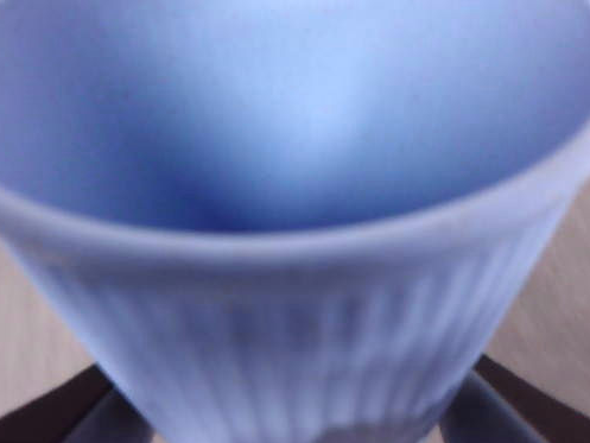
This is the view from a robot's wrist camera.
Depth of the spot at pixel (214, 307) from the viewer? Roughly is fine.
5 cm

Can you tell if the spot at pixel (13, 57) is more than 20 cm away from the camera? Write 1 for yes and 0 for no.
0

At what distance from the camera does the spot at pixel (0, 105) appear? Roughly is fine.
8 cm

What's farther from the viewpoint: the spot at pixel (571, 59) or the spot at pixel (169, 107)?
The spot at pixel (169, 107)

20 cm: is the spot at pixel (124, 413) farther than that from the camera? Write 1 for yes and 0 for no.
0

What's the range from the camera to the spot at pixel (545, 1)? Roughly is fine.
8 cm

